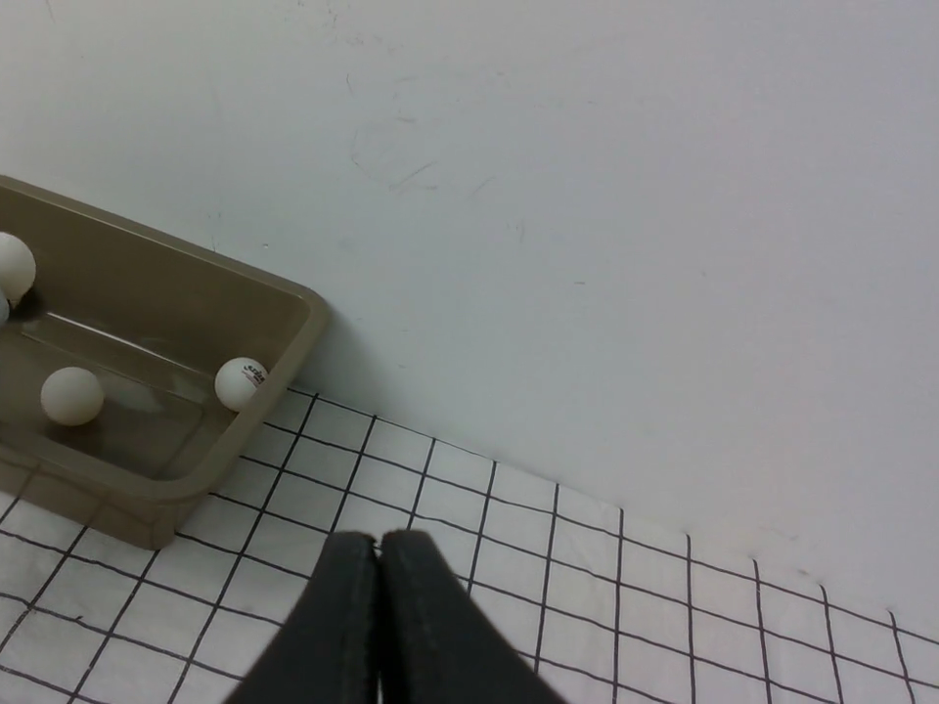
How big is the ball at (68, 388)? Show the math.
True size ≈ 4.0 cm
Edge pixels: (62, 368), (81, 424)
Apparent size = √((81 - 62)² + (424 - 368)²) = 59 px
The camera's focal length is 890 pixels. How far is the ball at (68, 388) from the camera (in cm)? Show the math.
Depth = focal length · true size / apparent size = 890 · 4.0 / 59 = 60.3 cm
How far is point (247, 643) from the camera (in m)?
0.515
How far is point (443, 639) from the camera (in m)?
0.086
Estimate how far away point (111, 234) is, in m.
0.640
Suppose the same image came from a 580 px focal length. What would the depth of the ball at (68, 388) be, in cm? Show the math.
Depth = focal length · true size / apparent size = 580 · 4.0 / 59 = 39.3 cm
